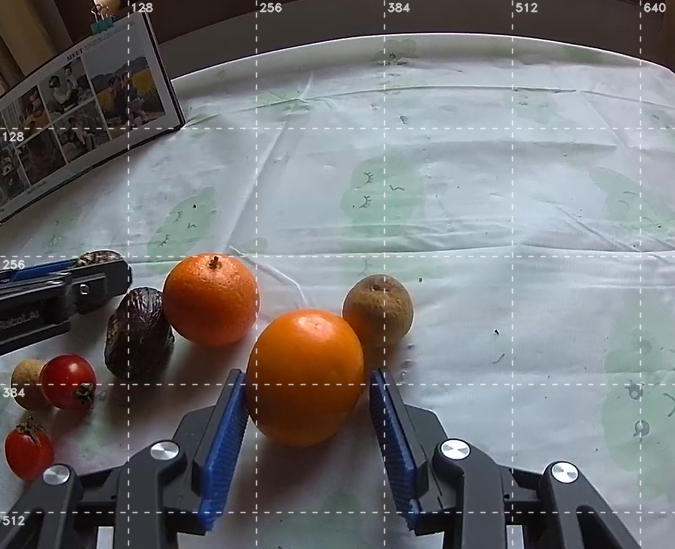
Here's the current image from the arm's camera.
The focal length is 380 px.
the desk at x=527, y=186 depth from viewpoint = 7.2 inches
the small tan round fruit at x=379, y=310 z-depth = 4.9 inches
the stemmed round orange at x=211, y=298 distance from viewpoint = 5.3 inches
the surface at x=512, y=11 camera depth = 18.8 inches
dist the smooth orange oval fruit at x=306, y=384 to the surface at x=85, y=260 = 6.1 inches
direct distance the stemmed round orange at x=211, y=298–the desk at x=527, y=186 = 6.7 inches
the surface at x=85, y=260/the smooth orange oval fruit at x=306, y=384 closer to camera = the smooth orange oval fruit at x=306, y=384
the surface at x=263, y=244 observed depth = 7.5 inches
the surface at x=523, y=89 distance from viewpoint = 10.2 inches
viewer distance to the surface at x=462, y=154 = 8.4 inches
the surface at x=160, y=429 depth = 5.1 inches
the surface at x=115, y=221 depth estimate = 9.7 inches
